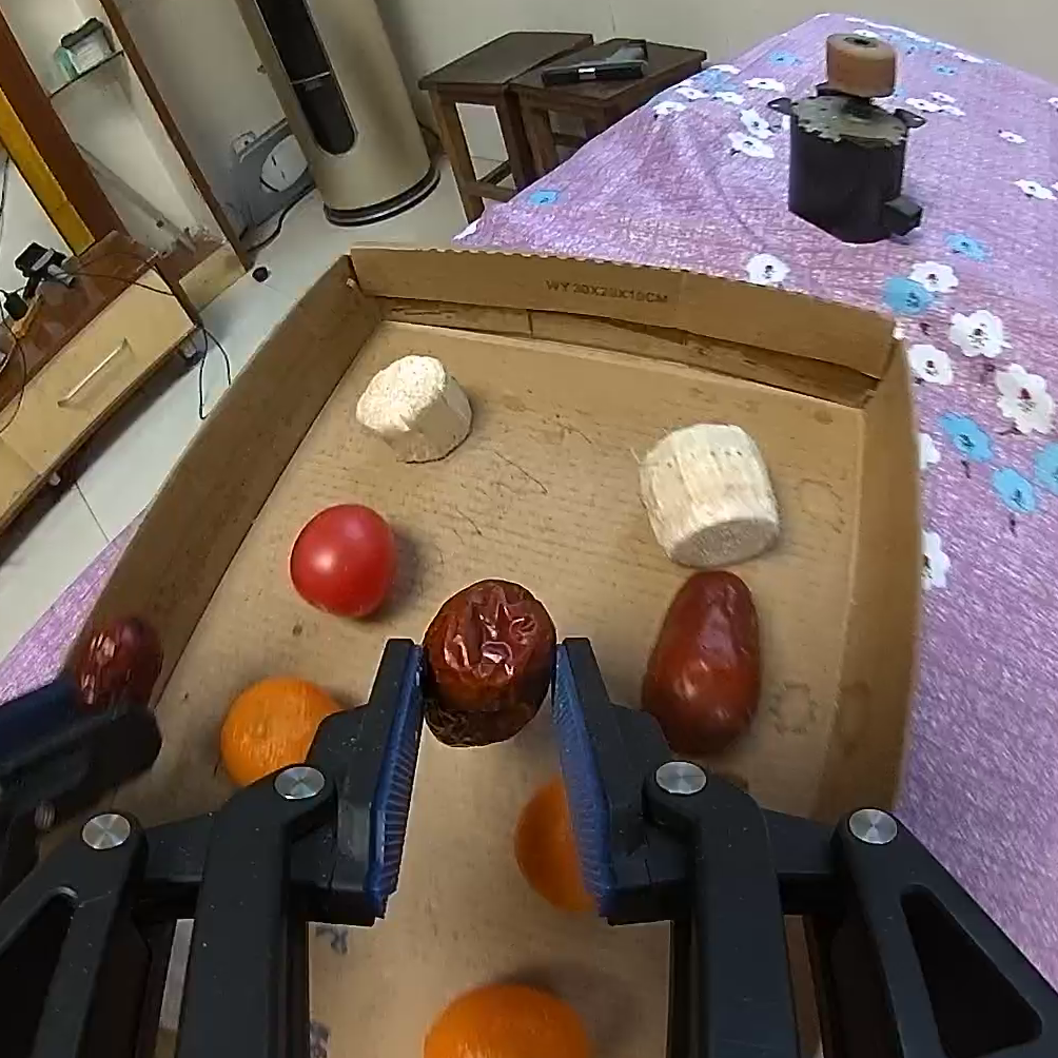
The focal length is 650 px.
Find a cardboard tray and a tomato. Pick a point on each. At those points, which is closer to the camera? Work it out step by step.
Cardboard tray: pixel (580, 361), depth ≈ 22.9 cm
Tomato: pixel (346, 552), depth ≈ 16.9 cm
Comparison: 16.9 < 22.9
Answer: tomato
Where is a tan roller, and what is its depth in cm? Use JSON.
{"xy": [861, 62], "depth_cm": 19.3}
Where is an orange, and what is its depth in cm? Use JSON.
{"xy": [269, 728], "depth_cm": 14.3}
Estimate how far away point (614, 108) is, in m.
1.029
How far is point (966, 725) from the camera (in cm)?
13.4
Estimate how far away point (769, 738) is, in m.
0.147
